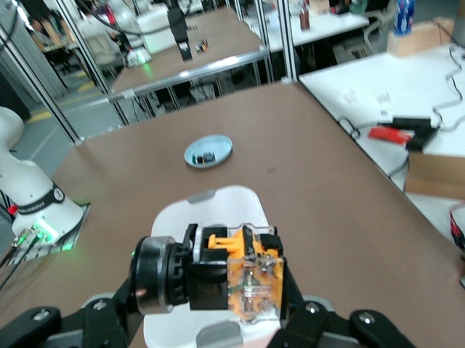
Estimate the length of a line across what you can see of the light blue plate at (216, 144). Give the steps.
True size ≈ 18.6 cm
Edge pixels: (184, 159), (232, 143)
Size in pixels = sqrt((232 - 184)^2 + (159 - 143)^2) = 51 px
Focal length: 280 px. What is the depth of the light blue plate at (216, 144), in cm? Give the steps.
Distance from the camera = focal length * true size / size in pixels = 280 * 18.6 / 51 = 102.1 cm
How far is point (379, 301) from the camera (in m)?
0.53
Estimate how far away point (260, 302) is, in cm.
11.9
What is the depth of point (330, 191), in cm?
77.9
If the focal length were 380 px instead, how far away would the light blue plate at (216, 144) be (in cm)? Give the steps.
Distance from the camera = focal length * true size / size in pixels = 380 * 18.6 / 51 = 138.6 cm
